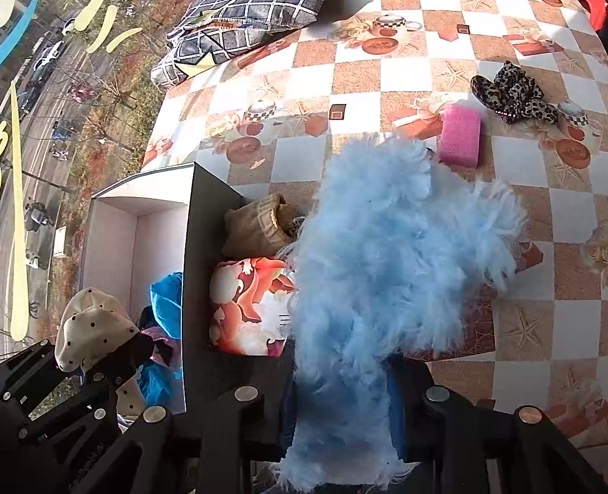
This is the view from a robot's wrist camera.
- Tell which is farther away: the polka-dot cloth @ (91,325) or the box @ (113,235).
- Comparing how far the polka-dot cloth @ (91,325) and the box @ (113,235) are from the camera, the farther is the box.
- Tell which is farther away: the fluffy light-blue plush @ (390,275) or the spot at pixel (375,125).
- Comparing how far the fluffy light-blue plush @ (390,275) and the spot at pixel (375,125) are from the camera, the farther is the spot at pixel (375,125).
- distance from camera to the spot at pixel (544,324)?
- The spot at pixel (544,324) lies at roughly 23.2 cm from the camera.
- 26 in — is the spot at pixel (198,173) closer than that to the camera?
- Yes
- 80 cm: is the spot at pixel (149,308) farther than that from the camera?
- No
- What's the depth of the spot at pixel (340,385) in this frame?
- Relative to the camera, the spot at pixel (340,385) sits at a depth of 9.1 cm.
